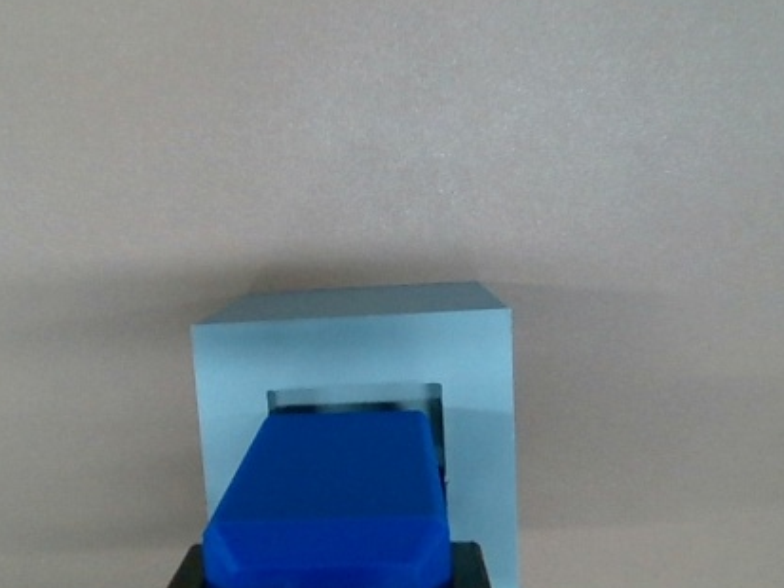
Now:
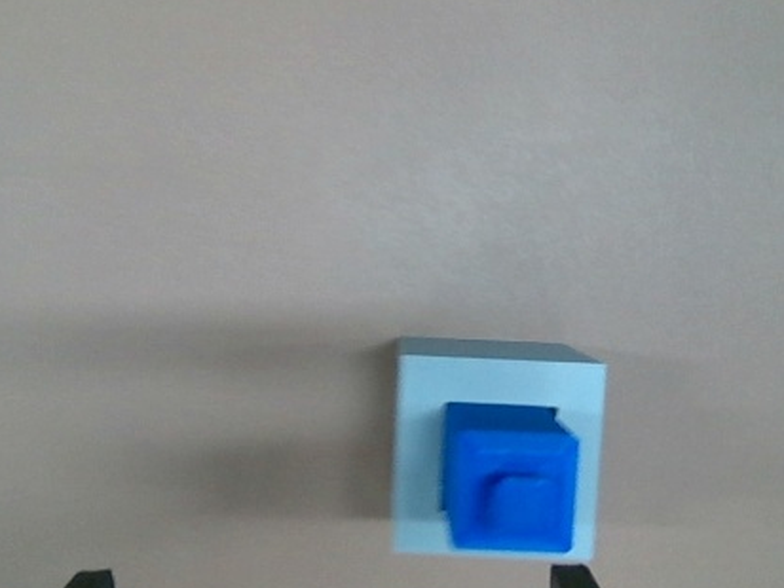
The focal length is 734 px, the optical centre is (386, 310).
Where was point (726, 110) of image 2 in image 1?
out of view
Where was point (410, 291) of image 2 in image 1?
[255, 224]
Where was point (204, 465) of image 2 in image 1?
[4, 484]
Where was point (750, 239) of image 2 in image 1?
[736, 111]
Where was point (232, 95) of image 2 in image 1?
out of view
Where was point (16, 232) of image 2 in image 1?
out of view
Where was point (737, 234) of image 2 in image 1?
[716, 104]
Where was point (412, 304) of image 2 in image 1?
[260, 242]
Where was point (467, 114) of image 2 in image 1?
out of view
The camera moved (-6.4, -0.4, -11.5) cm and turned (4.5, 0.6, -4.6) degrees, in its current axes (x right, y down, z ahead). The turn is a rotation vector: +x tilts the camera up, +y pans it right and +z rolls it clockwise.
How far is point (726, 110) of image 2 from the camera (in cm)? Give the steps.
In image 1: out of view, so can't triangulate
Depth by eye ≈ 38.8 cm
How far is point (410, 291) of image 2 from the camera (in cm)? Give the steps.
In image 1: (255, 224)
Lens distortion: small
With the camera's turn undone = (255, 224) rotated by (-4.5, -0.6, 4.6) degrees = (253, 271)
Disparity in x = 253 - 410 = -157 px
Pixels from centre = 253 - 386 = -133 px
Depth = (focal length * move right - pixels from centre * move ahead) / disparity = (734 * (-6.4) - (-133) * (-11.5)) / (-157) = (-4697.6 - 1529.5) / (-157) = -6227.1 / (-157) = 39.7 cm
